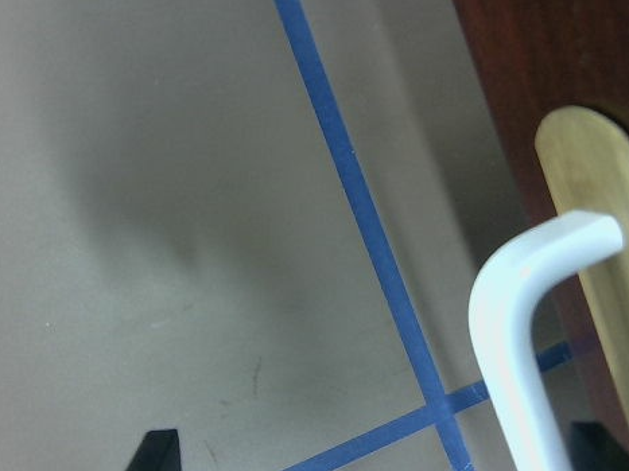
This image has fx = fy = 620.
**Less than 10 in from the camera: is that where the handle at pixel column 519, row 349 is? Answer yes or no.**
Yes.

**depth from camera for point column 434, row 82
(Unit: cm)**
Approximately 27.0 cm.

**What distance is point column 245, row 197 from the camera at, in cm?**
Approximately 26.2 cm.

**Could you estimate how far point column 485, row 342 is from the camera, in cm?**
Approximately 12.1 cm.

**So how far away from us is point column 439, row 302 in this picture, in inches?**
Approximately 11.2 in.

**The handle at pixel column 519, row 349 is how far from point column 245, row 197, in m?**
Approximately 0.163 m.

